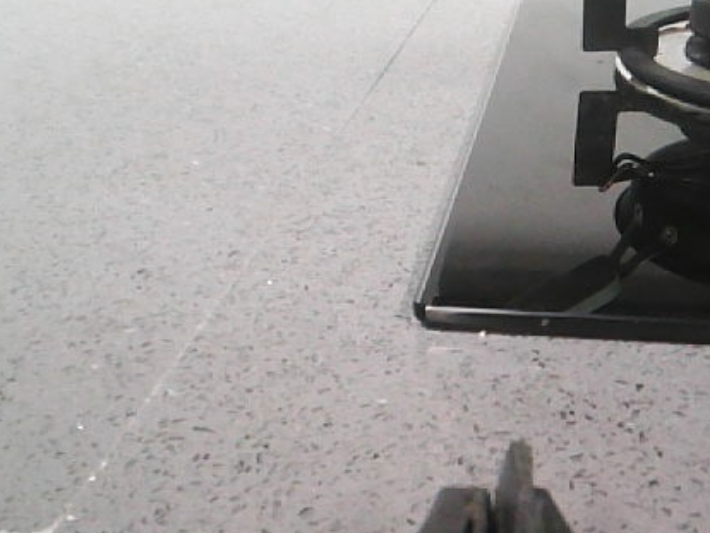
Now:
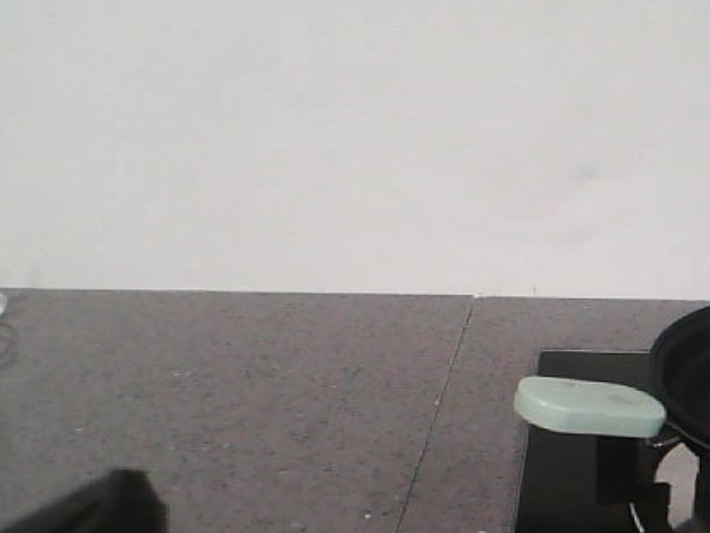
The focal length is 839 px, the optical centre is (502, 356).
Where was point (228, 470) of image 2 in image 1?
[195, 54]
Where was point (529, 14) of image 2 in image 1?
out of view
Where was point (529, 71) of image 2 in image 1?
out of view
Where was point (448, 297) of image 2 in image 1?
out of view
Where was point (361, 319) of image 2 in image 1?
out of view
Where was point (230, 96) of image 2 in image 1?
out of view
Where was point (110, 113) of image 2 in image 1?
out of view
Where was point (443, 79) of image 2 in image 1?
out of view
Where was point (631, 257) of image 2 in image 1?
out of view
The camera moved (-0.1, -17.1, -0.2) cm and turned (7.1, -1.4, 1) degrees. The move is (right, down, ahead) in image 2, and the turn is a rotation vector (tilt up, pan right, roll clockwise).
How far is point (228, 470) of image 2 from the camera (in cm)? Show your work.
In image 1: (195, 54)
Lens distortion: small
With the camera's turn undone = (195, 54) rotated by (-7.1, 1.4, -1) degrees = (224, 174)
Disparity in y = 174 - 470 = -296 px
Pixels from centre = 174 - 356 = -182 px
Depth = (focal length × move down - pixels from centre × move ahead) / disparity = (839 × (-17.1) - (-182) × (-0.2)) / (-296) = (-14346.9 - 36.4) / (-296) = -14383.3 / (-296) = 48.6 cm
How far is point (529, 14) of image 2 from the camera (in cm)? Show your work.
In image 1: out of view, so can't triangulate
Depth ≈ 58.6 cm
